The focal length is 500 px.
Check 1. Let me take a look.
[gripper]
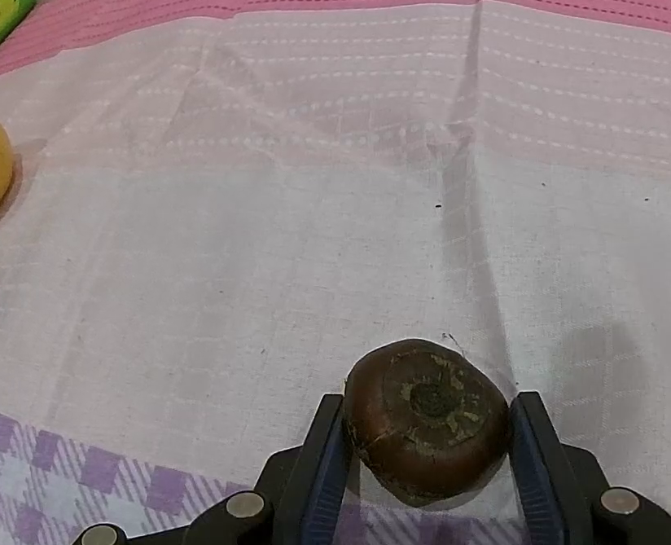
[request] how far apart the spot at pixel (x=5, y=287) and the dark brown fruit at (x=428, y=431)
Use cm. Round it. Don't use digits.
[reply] Eighteen centimetres.
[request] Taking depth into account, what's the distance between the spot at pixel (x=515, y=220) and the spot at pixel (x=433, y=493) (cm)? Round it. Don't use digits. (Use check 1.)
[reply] Eight centimetres.
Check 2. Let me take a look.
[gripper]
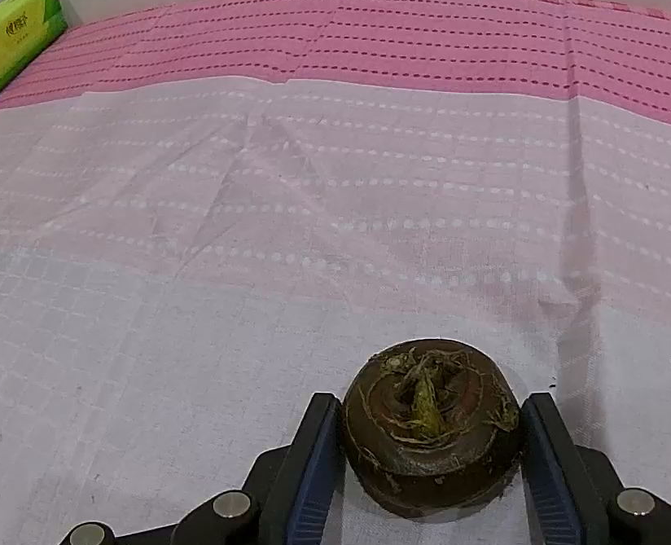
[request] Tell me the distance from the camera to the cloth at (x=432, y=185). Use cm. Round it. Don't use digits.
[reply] Seventeen centimetres.
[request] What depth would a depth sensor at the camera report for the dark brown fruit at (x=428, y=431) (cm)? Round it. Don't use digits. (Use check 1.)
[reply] Ten centimetres.
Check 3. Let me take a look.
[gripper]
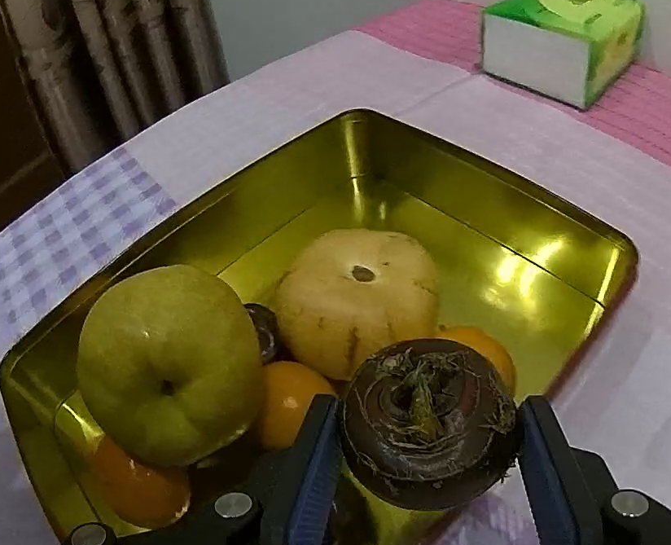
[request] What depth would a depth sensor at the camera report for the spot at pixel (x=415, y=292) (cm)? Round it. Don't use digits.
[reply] Eighteen centimetres.
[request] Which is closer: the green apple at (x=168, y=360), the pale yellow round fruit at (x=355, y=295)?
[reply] The green apple.
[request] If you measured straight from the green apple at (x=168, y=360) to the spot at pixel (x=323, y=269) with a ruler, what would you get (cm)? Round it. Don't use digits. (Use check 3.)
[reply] Seven centimetres.
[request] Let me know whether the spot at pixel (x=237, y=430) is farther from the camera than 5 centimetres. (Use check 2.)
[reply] Yes.
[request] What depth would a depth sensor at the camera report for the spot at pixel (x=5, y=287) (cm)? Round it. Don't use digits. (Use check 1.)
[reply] Seventeen centimetres.
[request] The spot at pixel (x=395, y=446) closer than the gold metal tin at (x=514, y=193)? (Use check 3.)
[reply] Yes.
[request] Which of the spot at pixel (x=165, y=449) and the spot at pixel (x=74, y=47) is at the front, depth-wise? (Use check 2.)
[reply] The spot at pixel (x=165, y=449).
